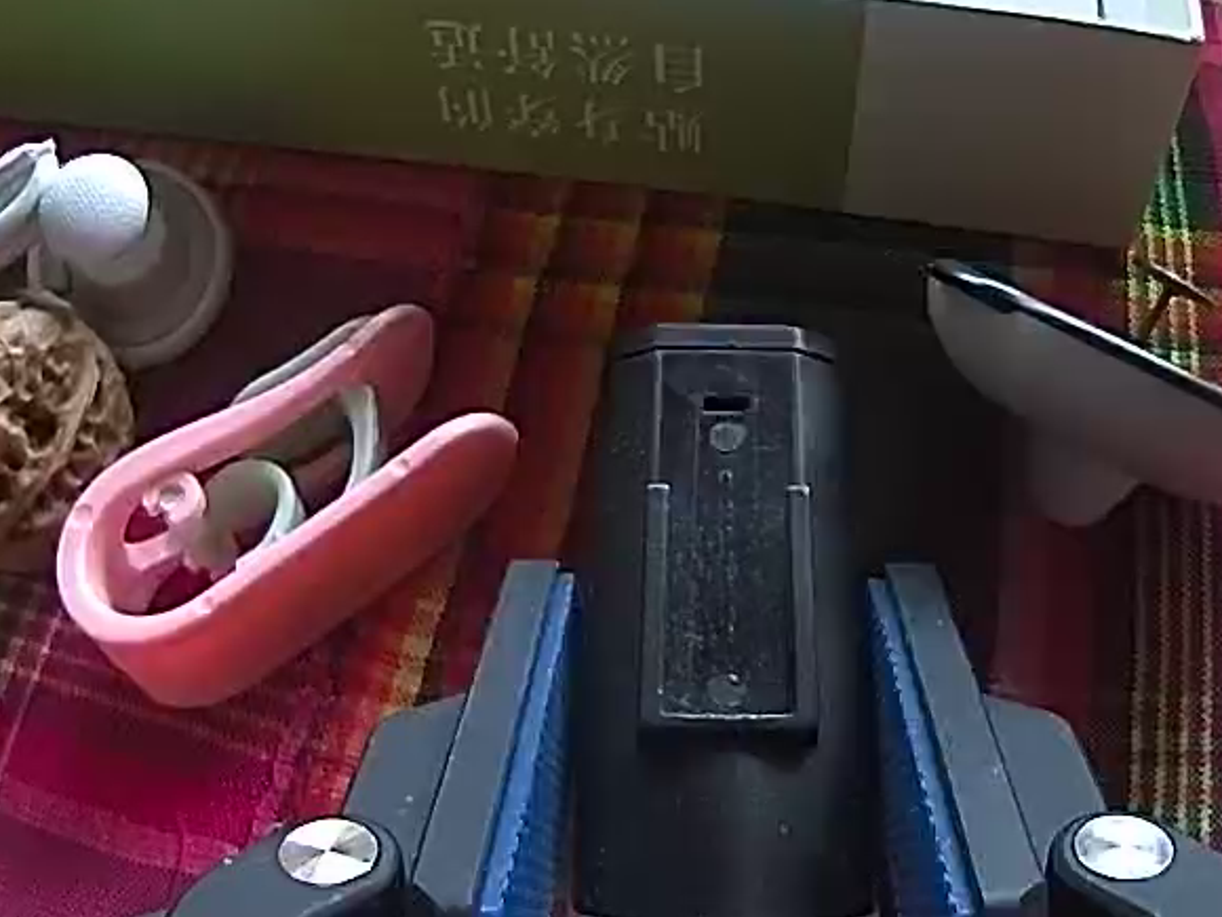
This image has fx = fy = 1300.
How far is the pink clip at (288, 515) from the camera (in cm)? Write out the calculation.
True size ≈ 2.4 cm
Edges: (217, 413), (354, 611)
Apparent size = √((354 − 217)² + (611 − 413)²) = 241 px
Distance from the camera = focal length × true size ÷ apparent size = 1300 × 2.4 ÷ 241 = 12.9 cm
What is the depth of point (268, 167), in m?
0.169
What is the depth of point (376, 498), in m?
0.119
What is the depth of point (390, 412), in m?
0.137
